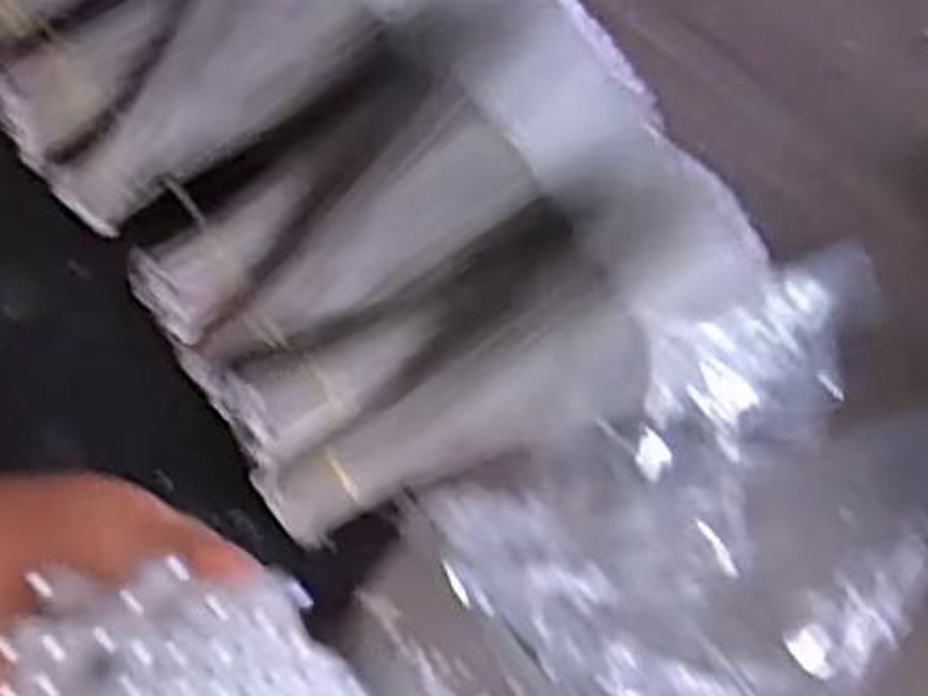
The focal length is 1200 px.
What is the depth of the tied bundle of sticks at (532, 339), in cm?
53.2
